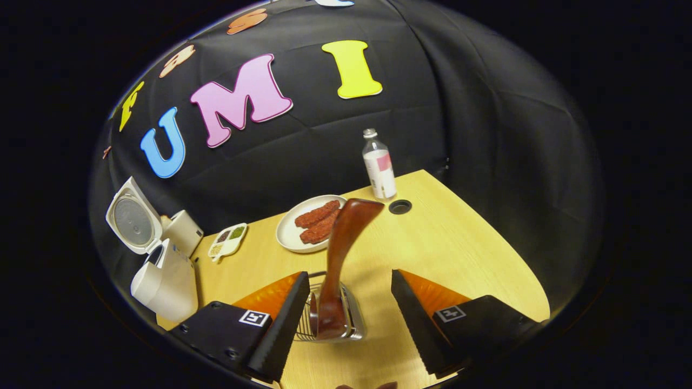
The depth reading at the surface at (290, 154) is 53.8 cm.
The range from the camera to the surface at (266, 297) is 9.0 cm.
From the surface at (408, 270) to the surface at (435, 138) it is 60.3 cm.
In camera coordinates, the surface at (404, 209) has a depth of 36.1 cm.
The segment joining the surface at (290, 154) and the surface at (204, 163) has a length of 36.0 cm.
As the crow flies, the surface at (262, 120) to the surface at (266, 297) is 56.1 cm.
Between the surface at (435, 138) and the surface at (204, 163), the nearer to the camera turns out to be the surface at (204, 163).
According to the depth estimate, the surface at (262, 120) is 45.6 cm from the camera.
